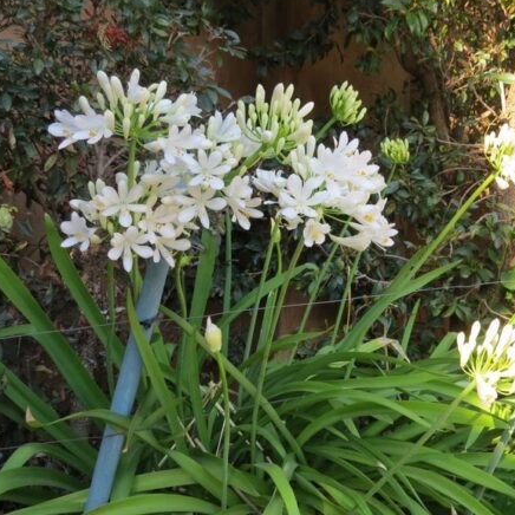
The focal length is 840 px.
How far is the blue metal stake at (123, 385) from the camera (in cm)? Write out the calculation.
Opposite edges: (160, 259), (95, 509)
Real size ≈ 40.2 cm
Size in pixels = sqrt((160 - 95)^2 + (509 - 259)^2) = 258 px
Distance from the camera = focal length * real size / size in pixels = 840 * 40.2 / 258 = 130.9 cm
